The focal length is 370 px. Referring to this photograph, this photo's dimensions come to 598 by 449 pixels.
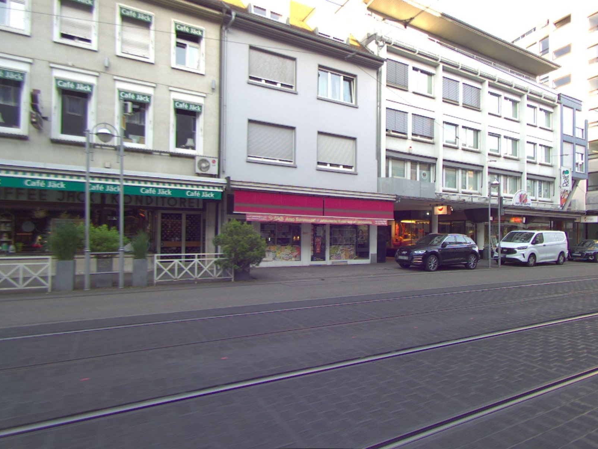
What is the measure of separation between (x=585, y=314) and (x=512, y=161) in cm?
2371

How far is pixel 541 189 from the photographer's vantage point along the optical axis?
29.2m

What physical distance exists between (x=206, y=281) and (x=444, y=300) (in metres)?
7.30

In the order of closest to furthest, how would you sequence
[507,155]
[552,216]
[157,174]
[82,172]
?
[82,172]
[157,174]
[507,155]
[552,216]

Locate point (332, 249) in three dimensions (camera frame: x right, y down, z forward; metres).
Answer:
(1.69, 1.20, 18.59)

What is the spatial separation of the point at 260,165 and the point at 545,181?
25.1 metres

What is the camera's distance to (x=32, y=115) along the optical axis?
12358 millimetres

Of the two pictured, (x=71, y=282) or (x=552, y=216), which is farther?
(x=552, y=216)

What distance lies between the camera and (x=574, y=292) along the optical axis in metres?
8.52

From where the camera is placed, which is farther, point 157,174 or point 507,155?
point 507,155

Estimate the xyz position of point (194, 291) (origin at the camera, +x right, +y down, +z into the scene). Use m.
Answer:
(-2.78, 1.72, 10.00)

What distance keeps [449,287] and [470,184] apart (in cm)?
1771

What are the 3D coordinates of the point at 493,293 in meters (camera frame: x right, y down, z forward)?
(4.67, 1.59, 8.60)

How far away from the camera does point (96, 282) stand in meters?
10.9

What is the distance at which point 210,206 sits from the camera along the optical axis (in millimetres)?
15806

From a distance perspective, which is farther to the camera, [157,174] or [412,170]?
[412,170]

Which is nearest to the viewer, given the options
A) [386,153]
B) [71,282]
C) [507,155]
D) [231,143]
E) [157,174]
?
[71,282]

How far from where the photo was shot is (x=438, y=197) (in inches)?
786

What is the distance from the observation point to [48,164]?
11.9m

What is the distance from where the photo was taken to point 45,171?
1194 centimetres

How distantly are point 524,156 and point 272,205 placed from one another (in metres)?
22.2

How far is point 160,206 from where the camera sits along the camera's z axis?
14957 mm

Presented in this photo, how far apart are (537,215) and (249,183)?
2361 cm
